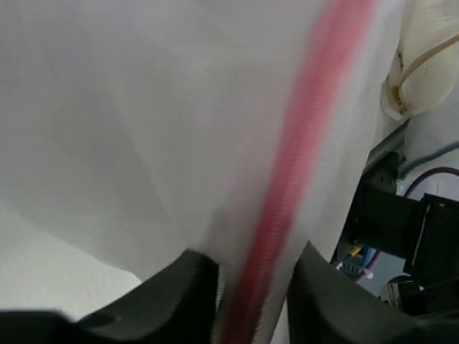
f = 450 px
How far away from the viewer does the bag at (108, 73) sit?
0.189 m

Tell me the sideways offset of the bag at (108, 73) relative to the end effector.
Left 0.059 m

